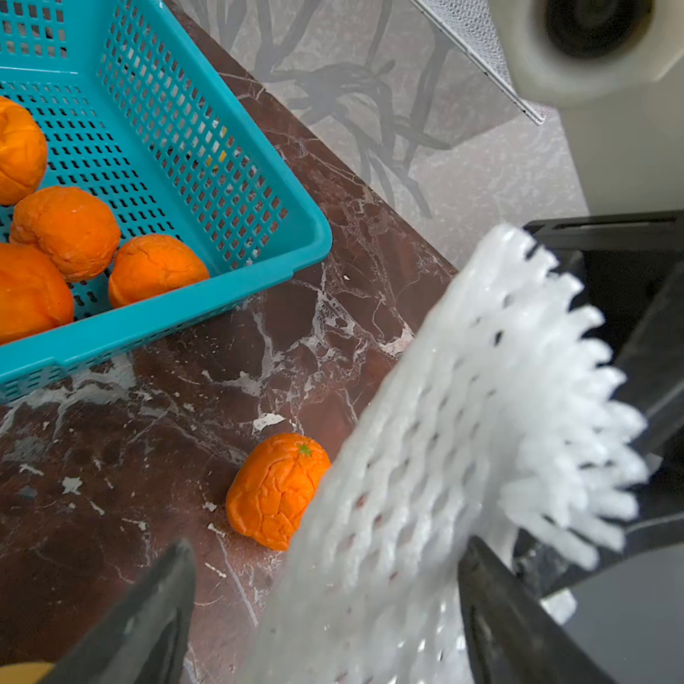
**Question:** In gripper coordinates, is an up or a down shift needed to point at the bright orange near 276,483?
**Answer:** down

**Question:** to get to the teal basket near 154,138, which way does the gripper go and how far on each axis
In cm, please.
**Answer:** left by 15.9, then up by 8.4, then forward by 33.8

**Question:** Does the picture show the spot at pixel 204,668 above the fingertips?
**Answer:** no

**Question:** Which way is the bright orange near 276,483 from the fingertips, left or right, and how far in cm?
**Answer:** left by 2.8

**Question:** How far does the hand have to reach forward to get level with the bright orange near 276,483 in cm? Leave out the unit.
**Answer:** 10.1

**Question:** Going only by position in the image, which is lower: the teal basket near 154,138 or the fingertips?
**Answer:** the fingertips

